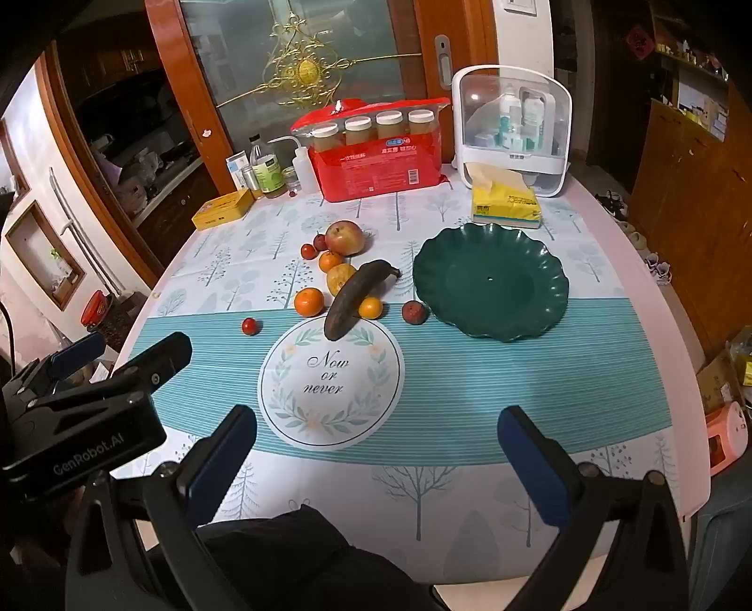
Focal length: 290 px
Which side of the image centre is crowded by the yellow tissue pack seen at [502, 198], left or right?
Right
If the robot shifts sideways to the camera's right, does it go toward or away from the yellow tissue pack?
Toward
